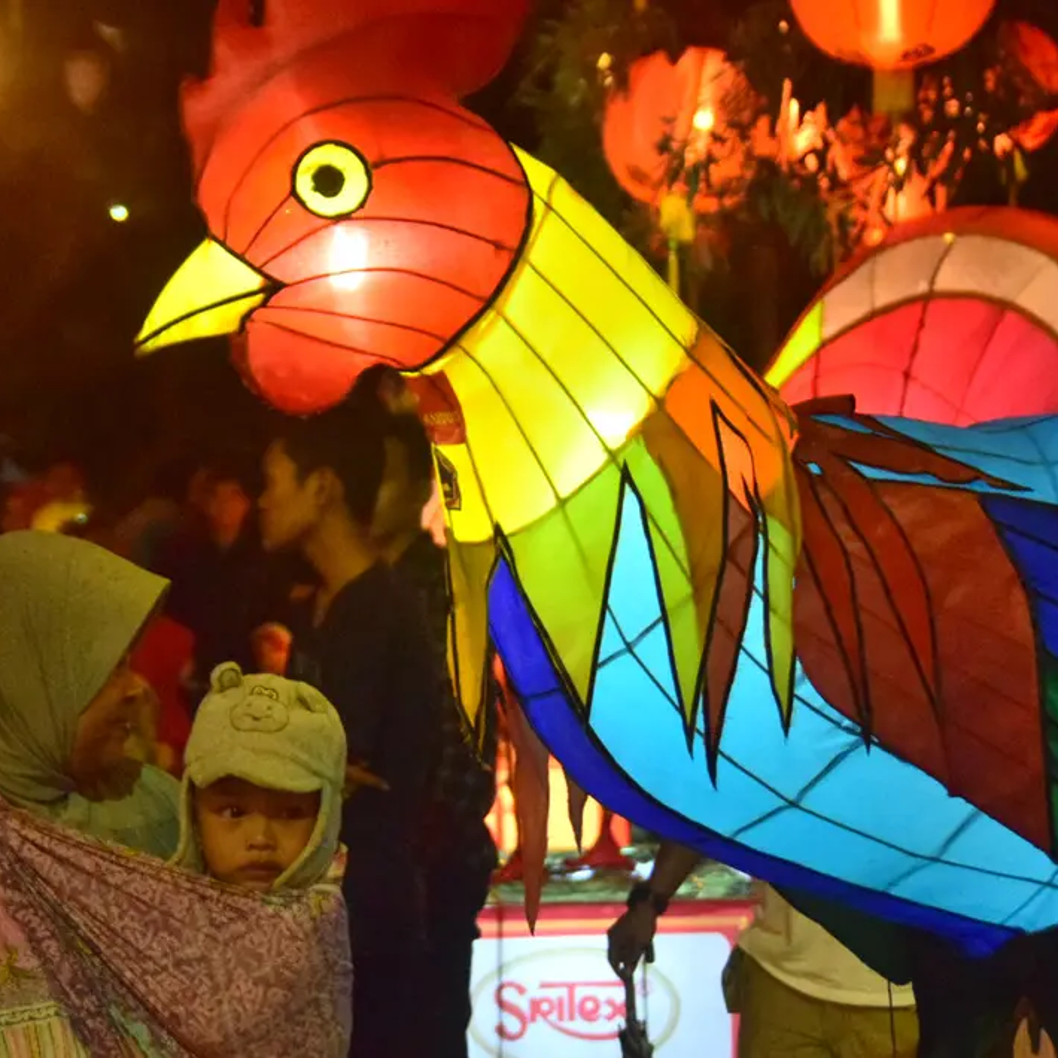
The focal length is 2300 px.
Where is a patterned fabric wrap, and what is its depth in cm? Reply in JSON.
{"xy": [128, 944], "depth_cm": 235.8}
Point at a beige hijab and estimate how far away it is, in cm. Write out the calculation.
Position in the image: (32, 675)
Opposite edges: (9, 535), (54, 818)
Span in pixels = √((54 - 9)² + (818 - 535)²) = 287 px
Actual span ≈ 28.7 cm
Distance from the camera = focal length · actual span / span in pixels = 2300 · 28.7 / 287 = 230.0 cm
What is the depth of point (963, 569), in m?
2.569
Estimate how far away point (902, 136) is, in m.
3.178
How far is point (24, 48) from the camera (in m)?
3.162
